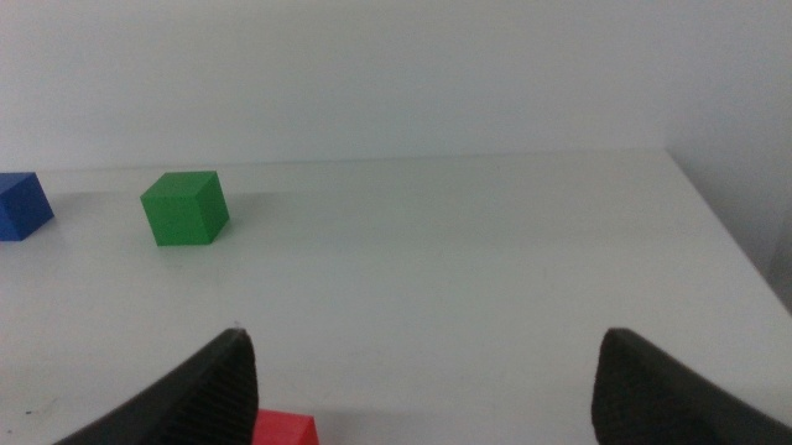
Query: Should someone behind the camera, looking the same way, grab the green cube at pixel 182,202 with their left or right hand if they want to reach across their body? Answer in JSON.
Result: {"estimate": "right"}
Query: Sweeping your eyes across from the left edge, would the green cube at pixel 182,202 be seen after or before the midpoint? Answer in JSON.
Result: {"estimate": "before"}
